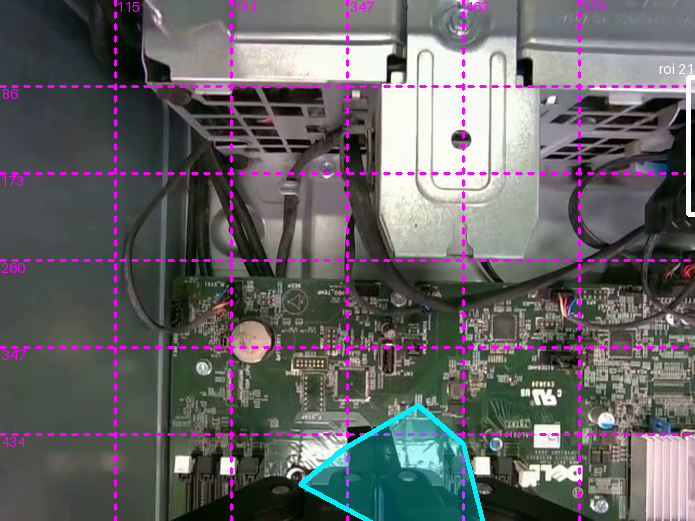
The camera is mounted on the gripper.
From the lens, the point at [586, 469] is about 20.9 cm away.
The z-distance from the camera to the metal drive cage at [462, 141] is 13.1 cm.
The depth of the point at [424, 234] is 12.9 cm.
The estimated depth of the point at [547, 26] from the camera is 12.9 cm.
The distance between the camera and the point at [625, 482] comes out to 20.9 cm.
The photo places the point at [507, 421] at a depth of 20.9 cm.
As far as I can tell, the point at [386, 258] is 14.3 cm from the camera.
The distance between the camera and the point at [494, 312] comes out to 21.0 cm.
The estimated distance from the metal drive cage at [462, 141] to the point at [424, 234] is 3.1 cm.
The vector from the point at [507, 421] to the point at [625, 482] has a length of 6.5 cm.
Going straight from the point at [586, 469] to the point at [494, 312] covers 9.0 cm.
